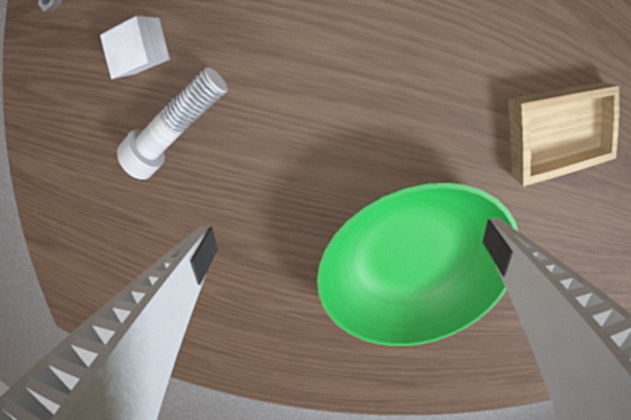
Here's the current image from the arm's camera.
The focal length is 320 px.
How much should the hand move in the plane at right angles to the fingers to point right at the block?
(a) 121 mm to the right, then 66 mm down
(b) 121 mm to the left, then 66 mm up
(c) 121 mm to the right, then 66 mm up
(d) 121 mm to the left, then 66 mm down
(b)
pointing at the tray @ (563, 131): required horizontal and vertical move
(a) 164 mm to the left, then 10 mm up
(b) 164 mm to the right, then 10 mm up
(b)
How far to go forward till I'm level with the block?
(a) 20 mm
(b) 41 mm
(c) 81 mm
(c)
